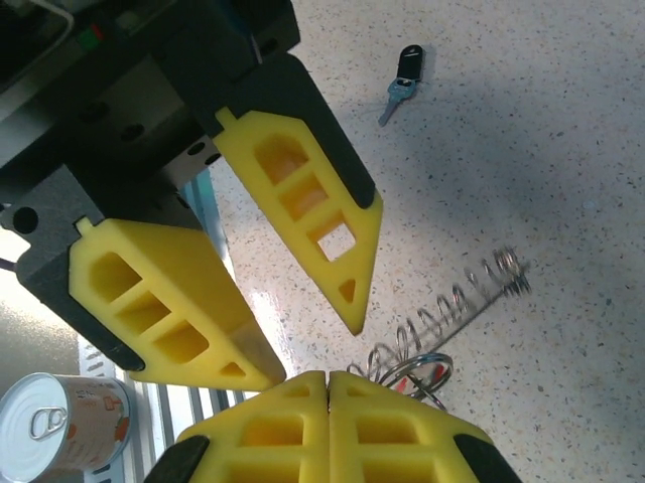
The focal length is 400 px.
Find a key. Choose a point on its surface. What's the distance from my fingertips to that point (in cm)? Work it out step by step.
Where the fingertips would meet: pixel (329, 391), depth: about 9.3 cm
Key: pixel (401, 90), depth: about 36.6 cm
Ahead = object depth - fingertip depth = 36.6 - 9.3 = 27.3 cm
Right of the fingertips: about 7.1 cm
Down from the fingertips: about -18.0 cm
Straight-line distance = sqrt(ahead^2 + right^2 + down^2) = sqrt(27.3^2 + 7.1^2 + (-18.0)^2) = 33.5 cm
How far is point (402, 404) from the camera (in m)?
0.07
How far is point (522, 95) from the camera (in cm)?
33.3
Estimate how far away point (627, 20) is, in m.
0.33
